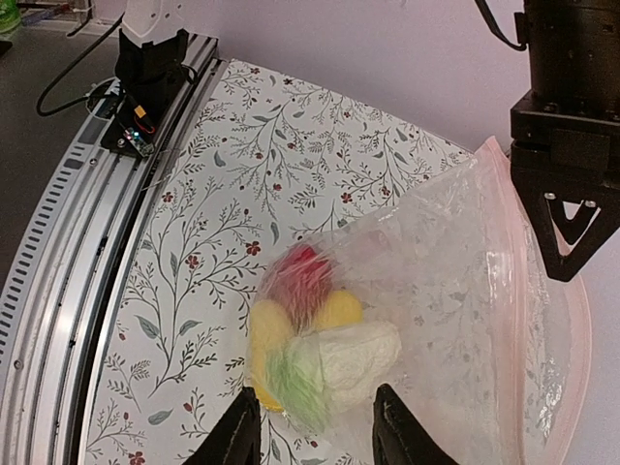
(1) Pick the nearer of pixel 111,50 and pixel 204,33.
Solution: The nearer one is pixel 111,50.
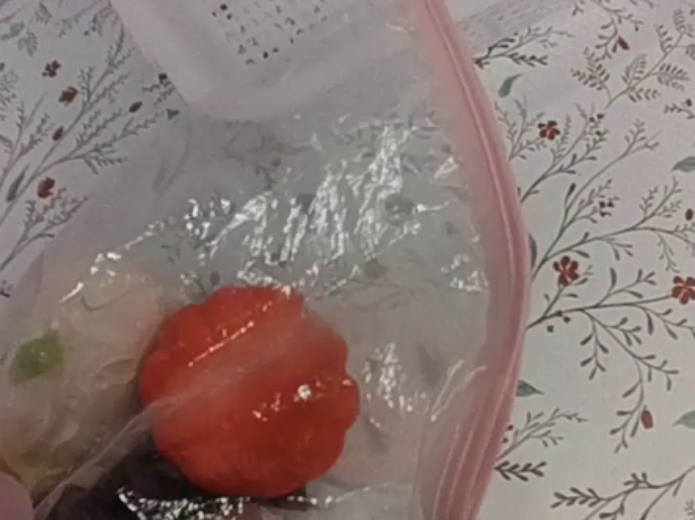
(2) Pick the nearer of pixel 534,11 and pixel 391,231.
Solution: The nearer one is pixel 391,231.
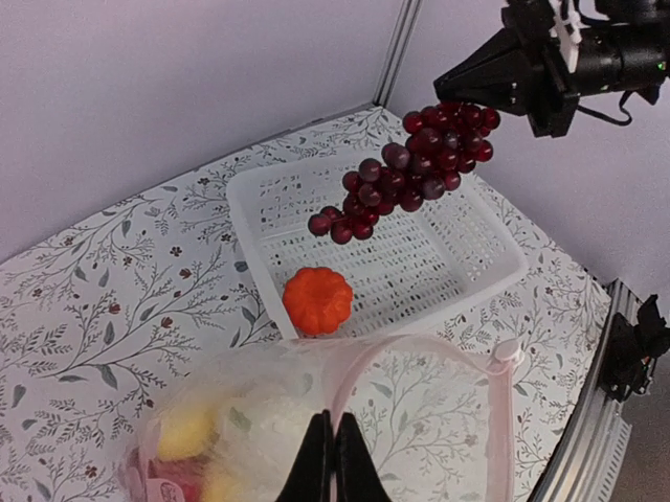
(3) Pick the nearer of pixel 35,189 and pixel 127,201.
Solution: The nearer one is pixel 35,189.
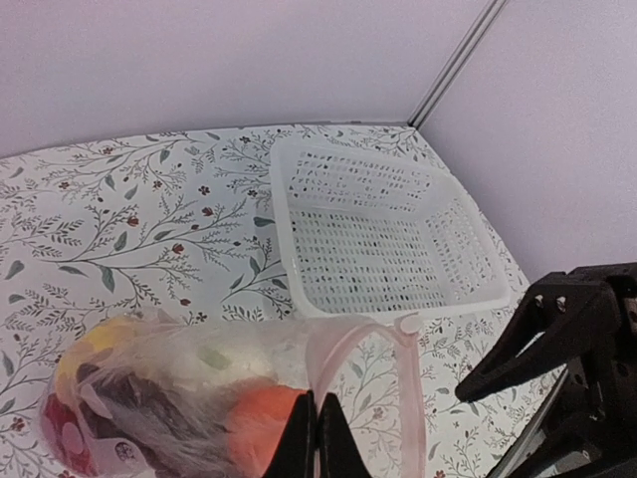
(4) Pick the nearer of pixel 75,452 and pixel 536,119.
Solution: The nearer one is pixel 75,452.
